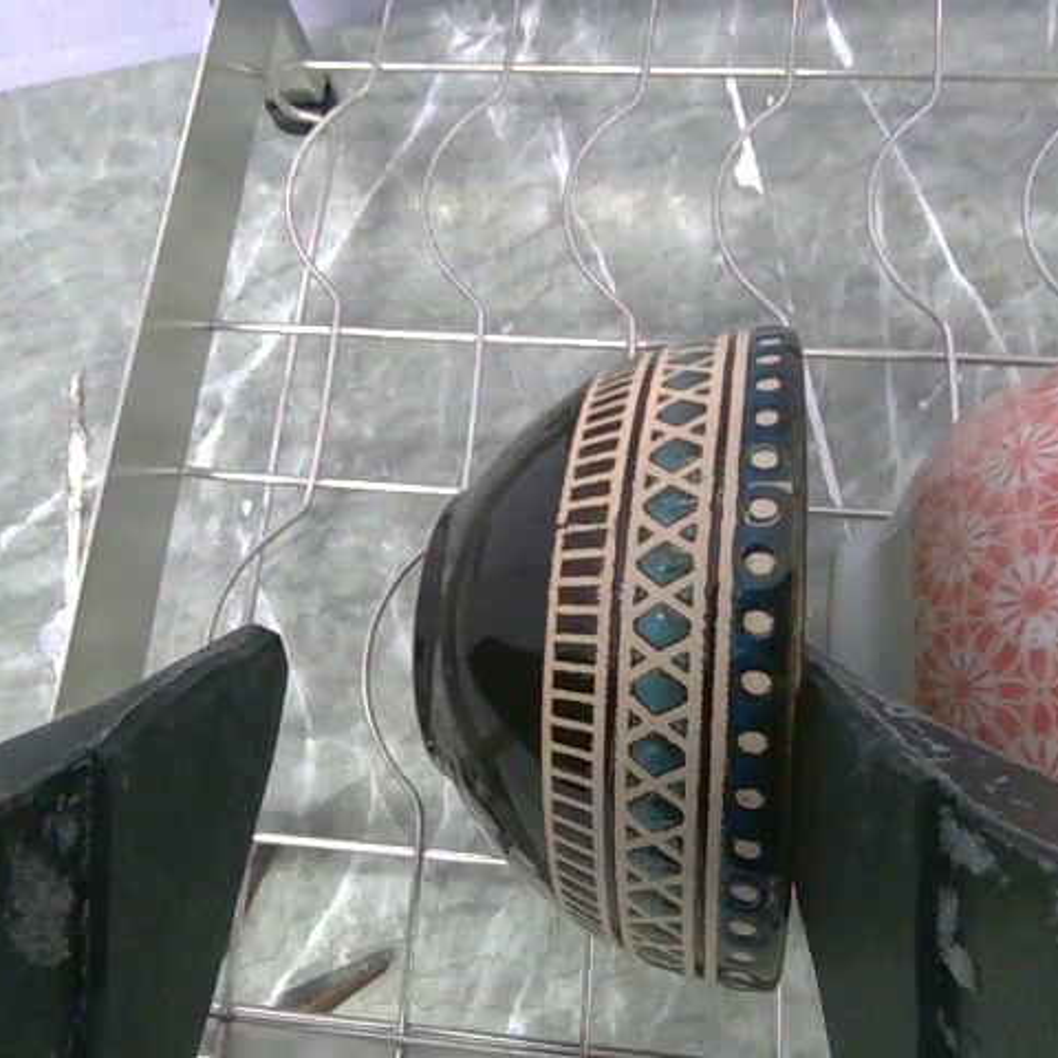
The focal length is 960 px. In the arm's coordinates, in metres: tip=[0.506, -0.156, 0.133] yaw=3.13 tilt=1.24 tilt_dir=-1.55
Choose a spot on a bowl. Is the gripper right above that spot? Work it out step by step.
Bowl: at (611, 578)
Going straight down, the gripper lands at: (520, 646)
Offset right in the image ≈ 0.015 m
Offset up in the image ≈ 0.001 m
Image right, in the arm's axes = (cos(yaw), sin(yaw)) = (cos(3.13), sin(3.13)) = (-1.000, 0.012)
Image up, in the arm's axes = (-sin(yaw), cos(yaw)) = (-0.012, -1.000)
Move = offset right × image right + offset up × image up = 0.015 × (-1.000, 0.012) + 0.001 × (-0.012, -1.000) = (-0.015, -0.001) m
Target = tip + move = (0.506, -0.156) + (-0.015, -0.001) = (0.491, -0.157) m
Length of the move = √((-0.015)² + (-0.001)²) = 0.015 m
Lined up (within 0.02 m)? 0.015 < 0.02, so yes
